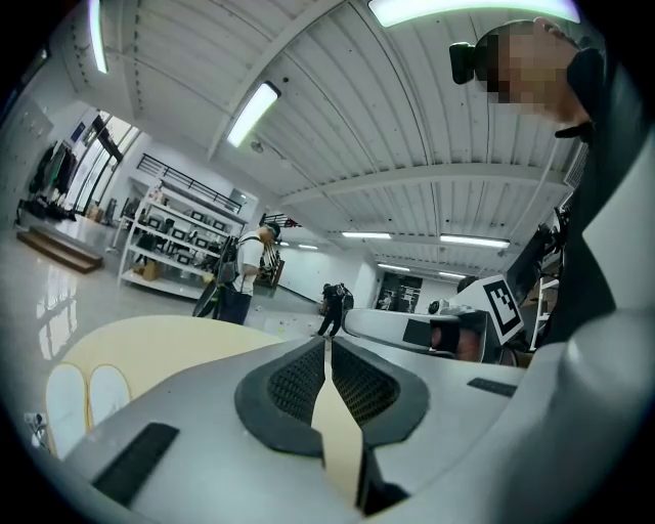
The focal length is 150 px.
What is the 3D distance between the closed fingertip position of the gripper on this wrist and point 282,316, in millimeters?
4123

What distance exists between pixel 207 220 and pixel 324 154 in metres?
2.423

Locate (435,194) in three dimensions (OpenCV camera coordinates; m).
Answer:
(1.686, -1.062, 2.074)

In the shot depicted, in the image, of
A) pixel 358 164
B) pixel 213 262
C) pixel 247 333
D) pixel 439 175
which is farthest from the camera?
pixel 213 262

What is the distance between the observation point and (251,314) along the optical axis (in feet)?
10.238

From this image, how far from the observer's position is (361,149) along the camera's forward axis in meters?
1.816

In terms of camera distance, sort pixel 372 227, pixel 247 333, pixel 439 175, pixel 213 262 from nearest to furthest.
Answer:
1. pixel 247 333
2. pixel 439 175
3. pixel 213 262
4. pixel 372 227

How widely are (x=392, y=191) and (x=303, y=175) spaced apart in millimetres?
1629

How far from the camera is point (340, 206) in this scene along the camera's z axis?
348.1 cm

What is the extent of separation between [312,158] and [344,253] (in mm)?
3942

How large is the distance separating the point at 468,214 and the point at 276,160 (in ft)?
11.709

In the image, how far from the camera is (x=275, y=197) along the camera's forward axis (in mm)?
3729

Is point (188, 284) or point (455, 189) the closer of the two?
point (455, 189)

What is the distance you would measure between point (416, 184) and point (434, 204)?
22.49 inches

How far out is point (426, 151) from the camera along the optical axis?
146.4 centimetres

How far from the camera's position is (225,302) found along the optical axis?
1.402 m

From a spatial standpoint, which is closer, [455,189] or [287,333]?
[455,189]

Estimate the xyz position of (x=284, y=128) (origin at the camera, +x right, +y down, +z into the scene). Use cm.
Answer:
(-63.6, -186.0, 171.9)

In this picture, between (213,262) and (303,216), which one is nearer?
(213,262)

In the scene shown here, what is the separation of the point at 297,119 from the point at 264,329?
11.283 ft

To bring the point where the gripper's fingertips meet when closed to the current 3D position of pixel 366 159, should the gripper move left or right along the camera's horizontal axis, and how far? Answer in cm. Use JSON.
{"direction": "right", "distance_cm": 52.4}

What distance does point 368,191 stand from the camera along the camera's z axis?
2.662 meters

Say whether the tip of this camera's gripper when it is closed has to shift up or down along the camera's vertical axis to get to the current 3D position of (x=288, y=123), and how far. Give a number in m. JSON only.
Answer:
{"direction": "up", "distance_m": 1.908}

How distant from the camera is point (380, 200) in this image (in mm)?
2795

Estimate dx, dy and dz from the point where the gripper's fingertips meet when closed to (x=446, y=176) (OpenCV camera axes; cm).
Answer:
(142.7, -109.7, 137.8)

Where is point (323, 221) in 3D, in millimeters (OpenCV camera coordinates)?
(-174, -1221, 4632)

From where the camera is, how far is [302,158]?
2.280 meters
